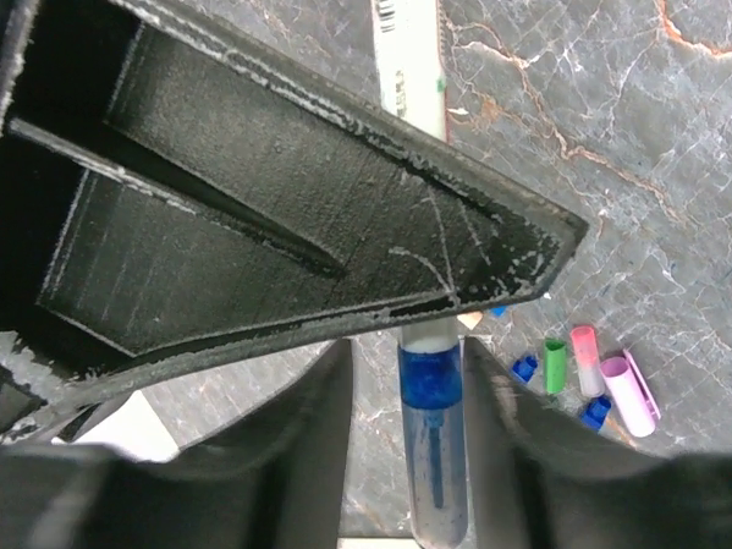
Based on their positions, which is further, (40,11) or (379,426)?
(379,426)

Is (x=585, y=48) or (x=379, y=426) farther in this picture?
(x=379, y=426)

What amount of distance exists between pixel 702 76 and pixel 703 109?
0.044 ft

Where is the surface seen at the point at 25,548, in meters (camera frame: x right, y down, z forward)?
(-0.020, 0.017, 0.033)

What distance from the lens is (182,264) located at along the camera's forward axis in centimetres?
8.9

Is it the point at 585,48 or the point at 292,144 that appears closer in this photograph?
the point at 292,144

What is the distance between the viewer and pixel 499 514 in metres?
0.080

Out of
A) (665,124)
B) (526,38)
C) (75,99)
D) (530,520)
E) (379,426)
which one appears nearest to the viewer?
(530,520)

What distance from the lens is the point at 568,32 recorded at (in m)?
0.232

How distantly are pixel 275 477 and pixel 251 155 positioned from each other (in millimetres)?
47

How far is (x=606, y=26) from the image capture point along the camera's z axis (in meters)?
0.222

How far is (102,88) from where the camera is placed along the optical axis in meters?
0.081

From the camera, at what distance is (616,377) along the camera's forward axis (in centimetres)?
26.1

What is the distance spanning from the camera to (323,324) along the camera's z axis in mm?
88

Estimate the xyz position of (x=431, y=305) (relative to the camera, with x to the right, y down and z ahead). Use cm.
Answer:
(1.1, 0.5, 8.4)

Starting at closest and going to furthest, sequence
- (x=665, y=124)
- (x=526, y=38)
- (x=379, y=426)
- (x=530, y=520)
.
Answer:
(x=530, y=520), (x=665, y=124), (x=526, y=38), (x=379, y=426)

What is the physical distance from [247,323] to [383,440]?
360 millimetres

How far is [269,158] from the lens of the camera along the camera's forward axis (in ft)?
0.269

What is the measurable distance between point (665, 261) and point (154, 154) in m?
0.239

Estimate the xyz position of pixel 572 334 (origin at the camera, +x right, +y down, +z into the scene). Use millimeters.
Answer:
(114, 33, 282)

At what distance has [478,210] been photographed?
7.9cm
